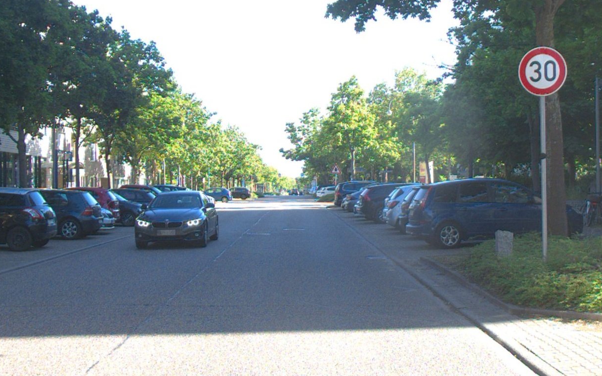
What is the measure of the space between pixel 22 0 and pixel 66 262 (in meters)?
9.50

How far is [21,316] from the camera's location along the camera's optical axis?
9.66m

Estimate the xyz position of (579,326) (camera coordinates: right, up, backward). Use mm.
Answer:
(2929, -1393, -8359)

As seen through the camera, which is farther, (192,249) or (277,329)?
(192,249)

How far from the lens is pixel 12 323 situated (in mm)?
9084

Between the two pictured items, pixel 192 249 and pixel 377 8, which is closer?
pixel 377 8

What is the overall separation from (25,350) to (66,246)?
46.8ft

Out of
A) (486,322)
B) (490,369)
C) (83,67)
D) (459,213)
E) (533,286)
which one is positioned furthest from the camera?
(83,67)

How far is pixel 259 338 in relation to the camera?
8248mm

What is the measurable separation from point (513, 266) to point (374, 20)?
789cm

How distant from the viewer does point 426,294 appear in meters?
11.5

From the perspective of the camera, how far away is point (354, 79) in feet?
194

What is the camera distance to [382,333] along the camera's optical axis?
8.40m

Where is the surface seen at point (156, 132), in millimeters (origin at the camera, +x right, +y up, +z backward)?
(-9872, 3616, -54582)

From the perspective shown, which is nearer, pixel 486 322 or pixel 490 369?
pixel 490 369

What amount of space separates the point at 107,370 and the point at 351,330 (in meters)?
2.88

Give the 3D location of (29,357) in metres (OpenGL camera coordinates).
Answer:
(-2.45, -1.46, -7.27)

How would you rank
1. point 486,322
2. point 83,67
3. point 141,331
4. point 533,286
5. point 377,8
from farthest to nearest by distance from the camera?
1. point 83,67
2. point 377,8
3. point 533,286
4. point 486,322
5. point 141,331

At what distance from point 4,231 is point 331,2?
9635mm

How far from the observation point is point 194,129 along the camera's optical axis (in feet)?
252

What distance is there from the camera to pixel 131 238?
81.1ft

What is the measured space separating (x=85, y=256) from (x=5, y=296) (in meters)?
6.61

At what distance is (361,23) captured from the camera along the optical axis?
17.7 meters
